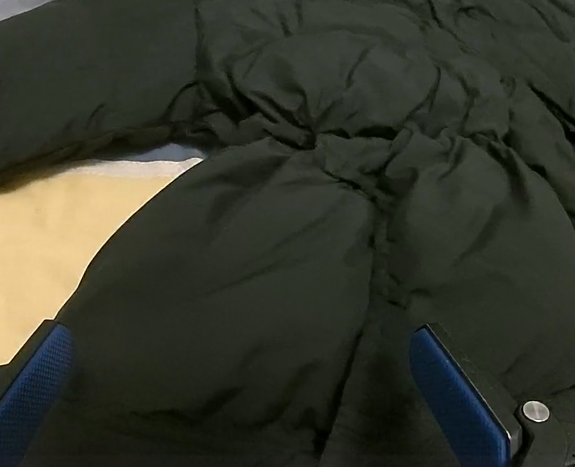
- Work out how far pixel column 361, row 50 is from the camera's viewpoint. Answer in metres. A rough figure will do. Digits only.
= 0.22
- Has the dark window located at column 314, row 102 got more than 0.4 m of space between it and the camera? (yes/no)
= not in frame
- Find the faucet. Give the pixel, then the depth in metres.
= faucet not found
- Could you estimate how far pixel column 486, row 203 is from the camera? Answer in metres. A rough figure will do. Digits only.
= 0.16
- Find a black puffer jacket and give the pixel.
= column 362, row 130
